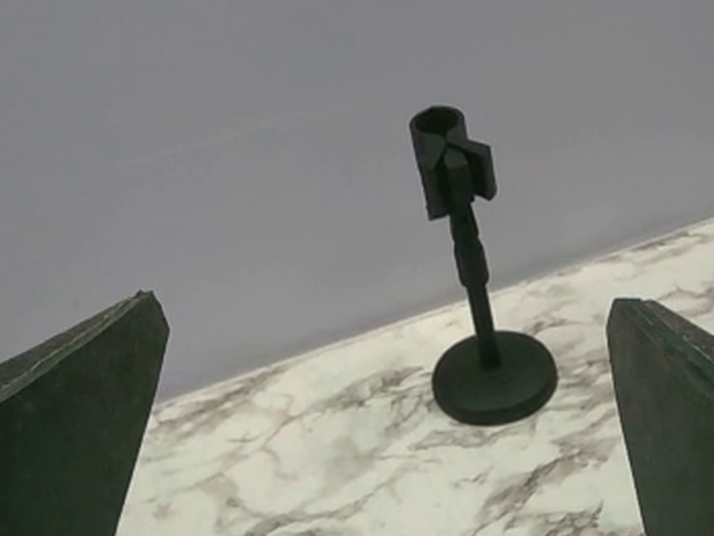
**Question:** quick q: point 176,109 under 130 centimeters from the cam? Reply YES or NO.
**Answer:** YES

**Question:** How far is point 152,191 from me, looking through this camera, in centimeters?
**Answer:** 70.2 centimeters

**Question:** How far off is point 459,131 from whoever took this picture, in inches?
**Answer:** 23.4 inches

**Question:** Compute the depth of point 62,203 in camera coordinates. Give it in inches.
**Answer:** 27.2 inches

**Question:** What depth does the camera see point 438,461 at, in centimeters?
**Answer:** 64.6 centimeters

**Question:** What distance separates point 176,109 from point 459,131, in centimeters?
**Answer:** 24.1 centimeters

